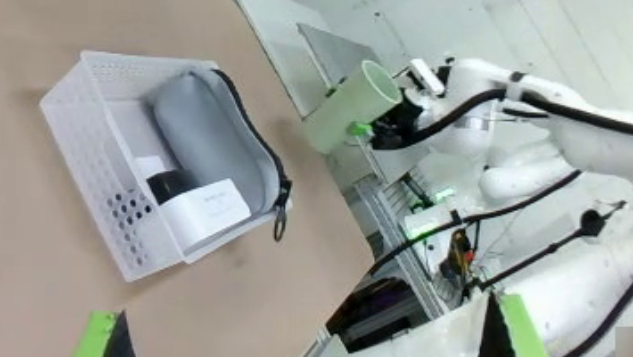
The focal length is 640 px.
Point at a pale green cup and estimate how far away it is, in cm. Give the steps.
Pixel: (368, 93)
Edges: (333, 92), (364, 122)
Size in pixels = √((364 - 333)² + (122 - 92)²) = 43 px
Real size ≈ 7.8 cm
Distance = focal length · real size / size in pixels = 640 · 7.8 / 43 = 116.1 cm
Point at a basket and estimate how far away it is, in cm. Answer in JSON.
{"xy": [98, 111], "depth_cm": 57.9}
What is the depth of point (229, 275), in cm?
72.9
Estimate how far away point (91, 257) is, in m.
0.548
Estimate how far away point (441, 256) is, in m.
2.257
